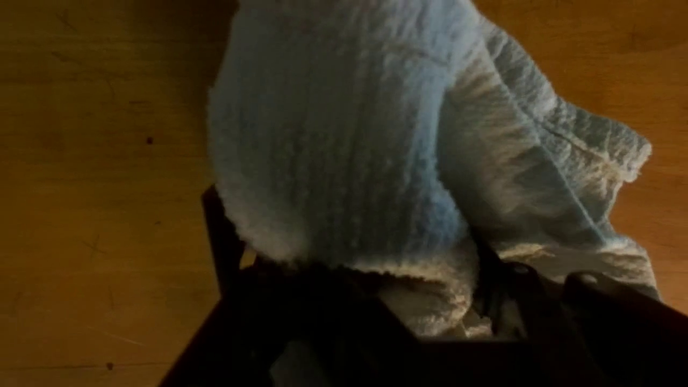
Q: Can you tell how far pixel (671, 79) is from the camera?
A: 27 cm
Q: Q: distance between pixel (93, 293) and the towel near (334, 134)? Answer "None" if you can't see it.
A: 25 cm
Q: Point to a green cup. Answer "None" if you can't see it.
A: None
